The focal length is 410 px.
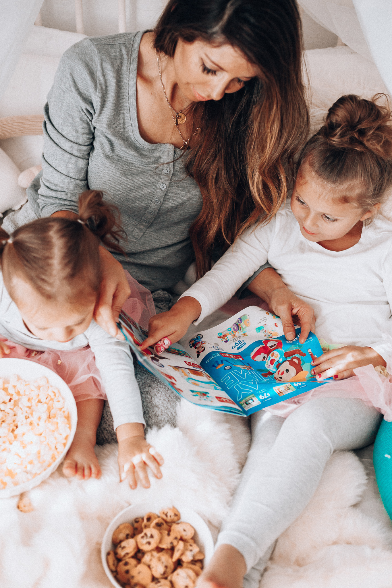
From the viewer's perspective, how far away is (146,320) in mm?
1015

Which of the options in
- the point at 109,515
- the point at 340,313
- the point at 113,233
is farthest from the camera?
the point at 340,313

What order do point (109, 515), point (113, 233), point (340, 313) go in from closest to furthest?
point (109, 515), point (113, 233), point (340, 313)

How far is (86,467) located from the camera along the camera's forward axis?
2.54 ft

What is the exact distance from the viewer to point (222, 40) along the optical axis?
26.3 inches

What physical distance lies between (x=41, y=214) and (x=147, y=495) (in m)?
0.66

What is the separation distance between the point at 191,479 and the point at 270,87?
0.74m

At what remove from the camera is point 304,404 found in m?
0.87

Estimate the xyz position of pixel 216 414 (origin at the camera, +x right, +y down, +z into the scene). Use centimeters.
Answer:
(4, 25, 86)

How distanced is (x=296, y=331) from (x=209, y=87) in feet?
2.01

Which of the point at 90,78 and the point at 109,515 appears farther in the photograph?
the point at 90,78

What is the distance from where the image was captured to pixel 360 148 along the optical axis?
3.07 feet

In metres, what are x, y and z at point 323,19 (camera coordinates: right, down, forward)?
(0.36, -0.78, 1.17)

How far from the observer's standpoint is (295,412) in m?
0.85

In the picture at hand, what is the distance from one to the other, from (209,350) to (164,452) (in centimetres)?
30

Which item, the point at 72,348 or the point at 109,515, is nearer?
the point at 109,515

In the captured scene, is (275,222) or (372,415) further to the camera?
(275,222)

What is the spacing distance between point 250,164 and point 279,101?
180 millimetres

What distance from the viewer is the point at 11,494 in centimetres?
70

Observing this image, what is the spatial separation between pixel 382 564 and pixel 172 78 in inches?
40.4

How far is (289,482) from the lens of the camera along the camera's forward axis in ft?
2.40

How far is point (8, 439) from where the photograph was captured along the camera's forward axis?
0.77 meters

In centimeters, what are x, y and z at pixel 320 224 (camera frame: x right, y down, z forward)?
(31, -17, 100)
